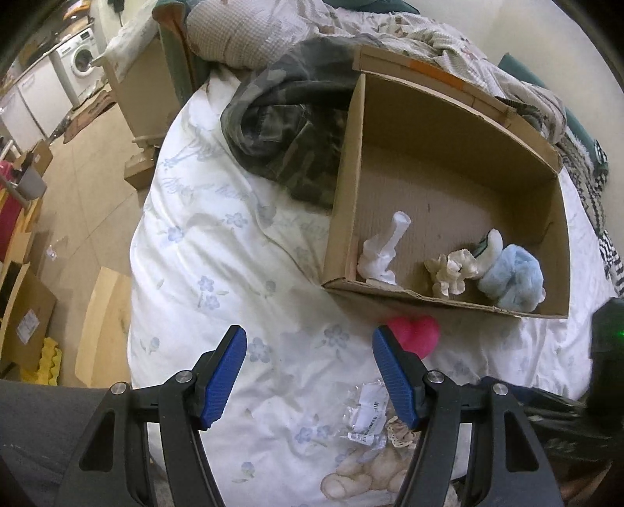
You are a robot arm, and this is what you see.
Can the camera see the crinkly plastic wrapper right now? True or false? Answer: True.
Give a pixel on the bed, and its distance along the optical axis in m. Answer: (218, 250), 0.22 meters
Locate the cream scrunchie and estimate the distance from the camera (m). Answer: (451, 271), 0.20 meters
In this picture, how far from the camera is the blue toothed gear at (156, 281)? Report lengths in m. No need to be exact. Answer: Blue toothed gear not found.
